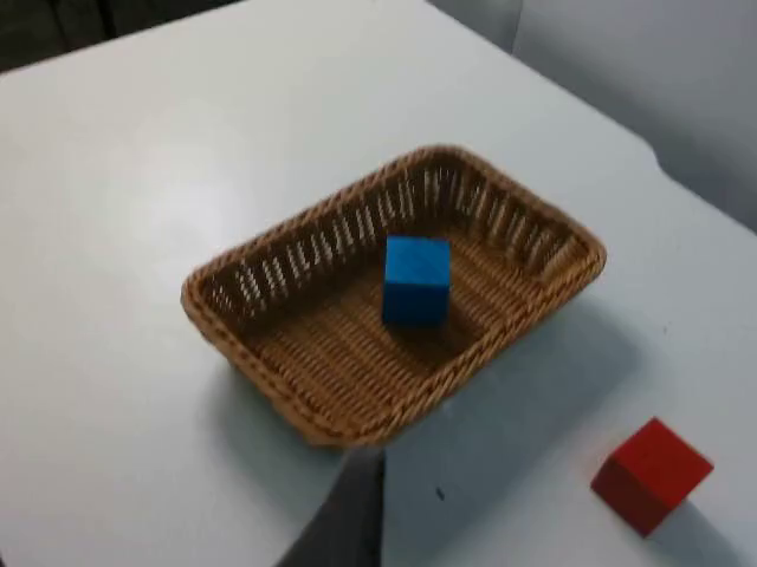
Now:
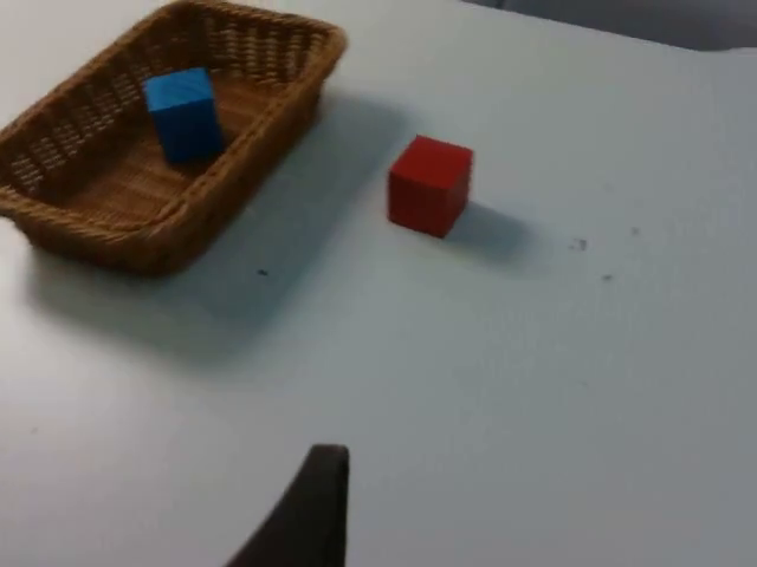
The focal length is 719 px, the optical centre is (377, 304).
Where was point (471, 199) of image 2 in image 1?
[687, 494]
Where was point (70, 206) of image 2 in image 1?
[277, 334]
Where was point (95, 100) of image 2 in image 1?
[336, 231]
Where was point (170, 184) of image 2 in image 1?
[379, 348]
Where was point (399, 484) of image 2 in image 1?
out of view
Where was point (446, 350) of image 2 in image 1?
out of view
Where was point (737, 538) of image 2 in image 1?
out of view
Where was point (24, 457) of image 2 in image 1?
out of view
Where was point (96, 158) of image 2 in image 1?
[316, 286]
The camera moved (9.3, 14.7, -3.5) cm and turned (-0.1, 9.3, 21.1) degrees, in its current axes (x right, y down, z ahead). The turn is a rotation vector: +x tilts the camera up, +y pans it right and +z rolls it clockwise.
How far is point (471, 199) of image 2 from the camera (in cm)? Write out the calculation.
Same point in image 1: (687, 494)
Lens distortion: small
Corrected for the turn = (687, 494) rotated by (0.1, -9.3, -21.1) degrees = (602, 385)
Parallax in y = 385 - 199 = 186 px
Pixels from centre = 385 - 304 = 81 px
Depth = (focal length * move down - pixels from centre * move ahead) / parallax = (719 * 14.7 - 81 * (-3.5)) / 186 = (10569.3 - (-283.5)) / 186 = 10852.8 / 186 = 58.3 cm
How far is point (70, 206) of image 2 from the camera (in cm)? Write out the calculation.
Same point in image 1: (277, 334)
Lens distortion: small
Corrected for the turn = (277, 334) rotated by (0.1, -9.3, -21.1) degrees = (175, 391)
Parallax in y = 391 - 206 = 185 px
Pixels from centre = 391 - 304 = 87 px
Depth = (focal length * move down - pixels from centre * move ahead) / parallax = (719 * 14.7 - 87 * (-3.5)) / 185 = (10569.3 - (-304.5)) / 185 = 10873.8 / 185 = 58.8 cm
